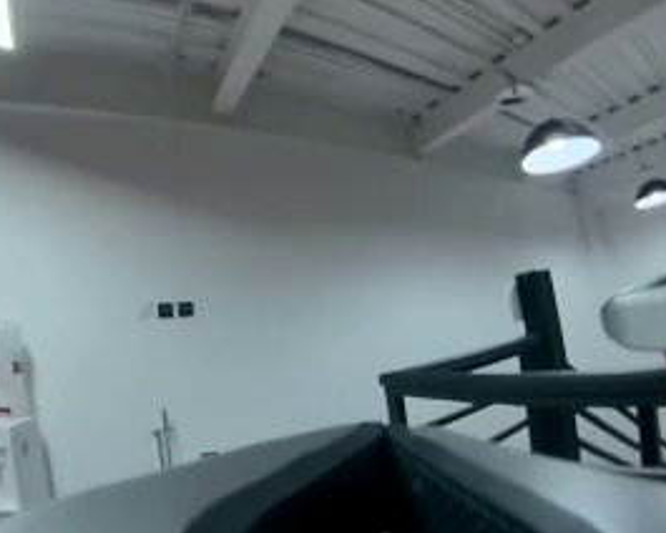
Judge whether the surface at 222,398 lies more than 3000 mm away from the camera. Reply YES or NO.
NO
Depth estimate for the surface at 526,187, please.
394.5 cm
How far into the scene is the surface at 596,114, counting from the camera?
303.3 cm
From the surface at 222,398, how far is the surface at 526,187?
379.3 cm
